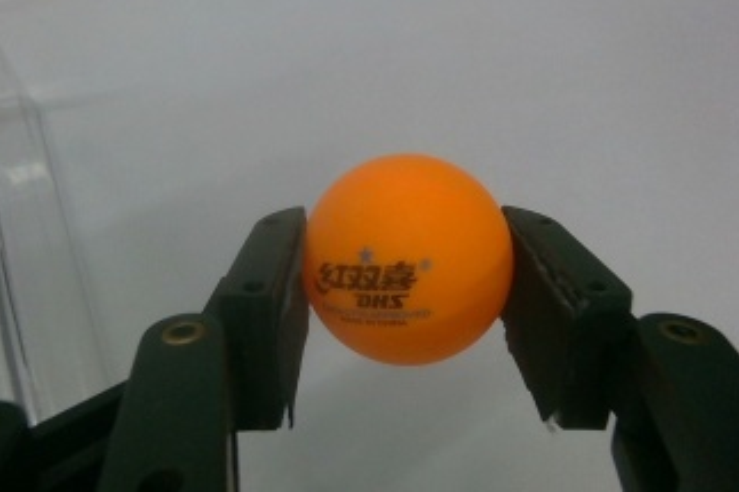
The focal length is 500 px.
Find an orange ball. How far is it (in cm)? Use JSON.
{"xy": [408, 259], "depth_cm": 7.0}
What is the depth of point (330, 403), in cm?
17.6
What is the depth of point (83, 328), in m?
0.175
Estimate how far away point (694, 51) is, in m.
0.309
